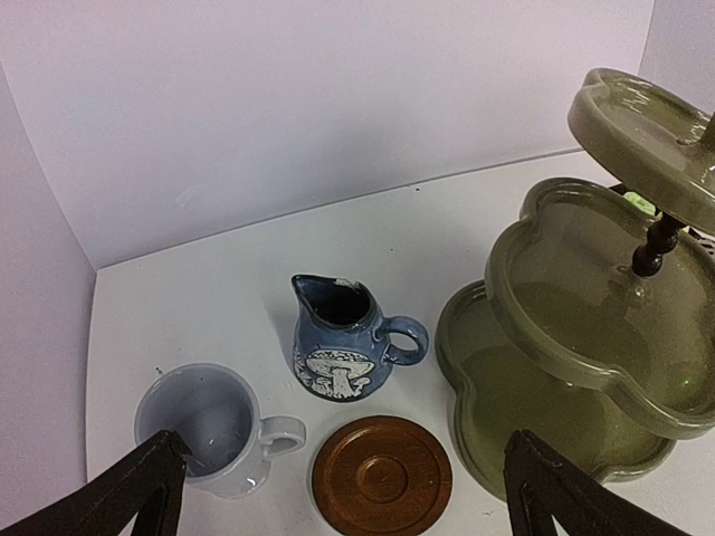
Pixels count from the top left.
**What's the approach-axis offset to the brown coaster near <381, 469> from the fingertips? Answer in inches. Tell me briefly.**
4.5 inches forward.

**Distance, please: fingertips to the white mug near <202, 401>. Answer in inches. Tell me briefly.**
About 8.0 inches from the white mug near <202, 401>.

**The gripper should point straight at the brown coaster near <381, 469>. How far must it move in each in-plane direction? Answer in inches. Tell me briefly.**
1.1 inches right and 7.0 inches down, roughly.

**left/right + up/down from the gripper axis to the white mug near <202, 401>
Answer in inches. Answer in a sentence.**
It's 4.2 inches left and 4.6 inches down.

